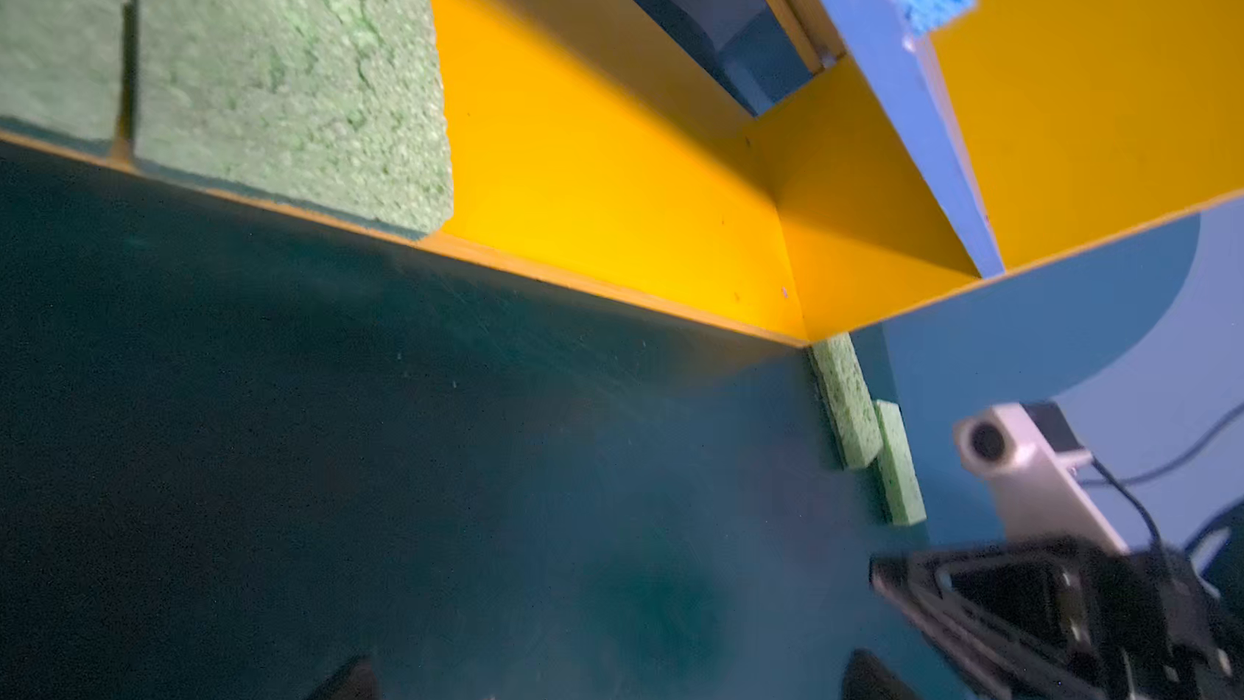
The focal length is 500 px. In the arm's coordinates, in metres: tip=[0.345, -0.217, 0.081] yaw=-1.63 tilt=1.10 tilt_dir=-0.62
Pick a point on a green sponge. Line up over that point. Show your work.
Green sponge: at (287, 66)
Going straight down, the gripper lands at: (418, 645)
Offset right in the image ≈ -0.069 m
Offset up in the image ≈ 0.120 m
Image right, in the arm's axes = (cos(yaw), sin(yaw)) = (cos(-1.63), sin(-1.63)) = (-0.059, -0.998)
Image up, in the arm's axes = (-sin(yaw), cos(yaw)) = (0.998, -0.059)
Move = offset right * image right + offset up * image up = -0.069 * (-0.059, -0.998) + 0.120 * (0.998, -0.059) = (0.124, 0.062) m
Target = tip + move = (0.345, -0.217) + (0.124, 0.062) = (0.469, -0.155) m
Length of the move = sqrt(0.124^2 + 0.062^2) = 0.139 m
Already lined up (within 0.02 m)? 0.139 >= 0.02, so no
